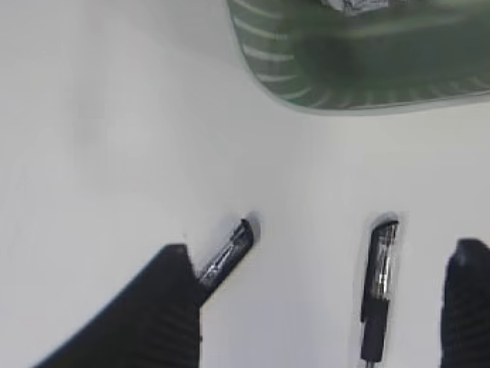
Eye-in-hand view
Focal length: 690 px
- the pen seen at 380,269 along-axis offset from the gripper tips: 0.18 m
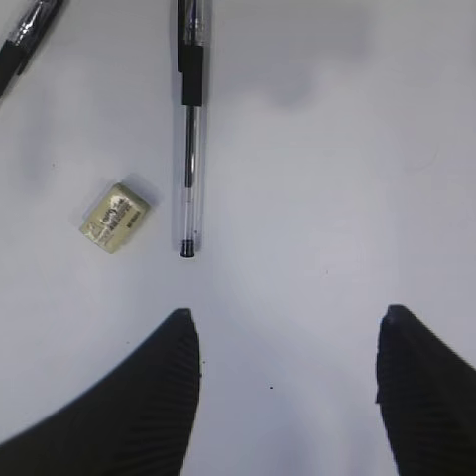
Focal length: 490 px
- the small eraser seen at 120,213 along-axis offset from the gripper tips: 0.14 m
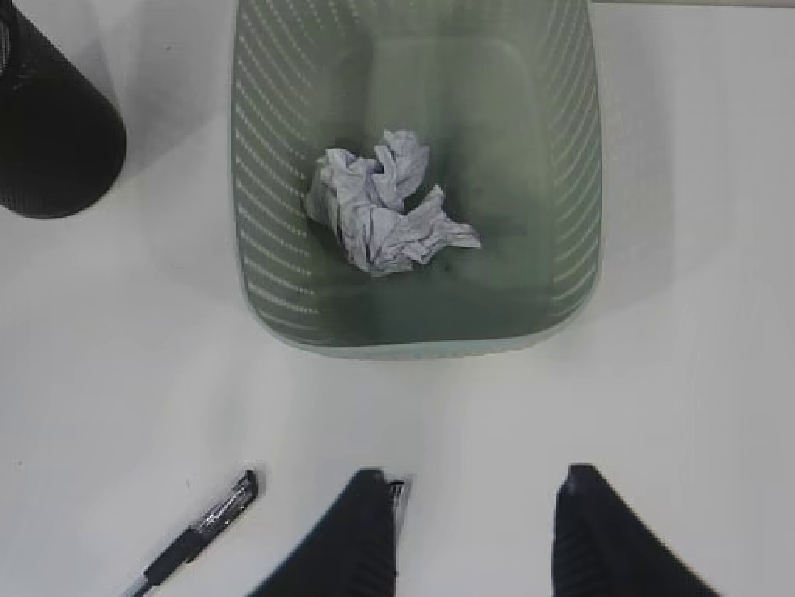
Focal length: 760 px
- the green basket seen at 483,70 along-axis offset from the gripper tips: 0.34 m
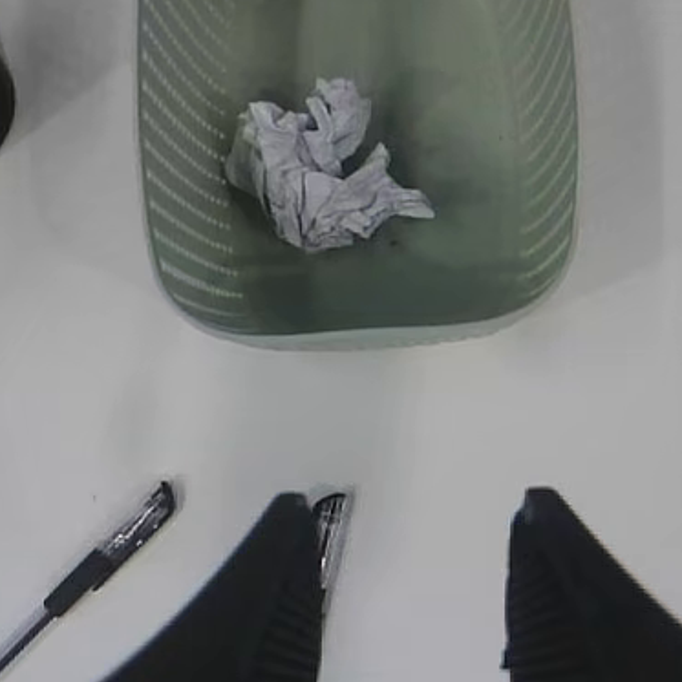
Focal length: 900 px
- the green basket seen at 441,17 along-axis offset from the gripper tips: 0.34 m
